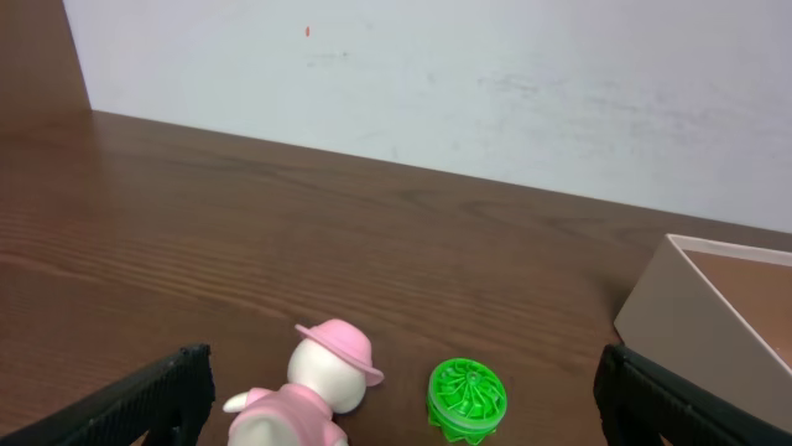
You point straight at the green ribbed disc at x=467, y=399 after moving 0.043 meters right and 0.138 meters down.
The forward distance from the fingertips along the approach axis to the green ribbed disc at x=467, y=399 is 0.108 meters.
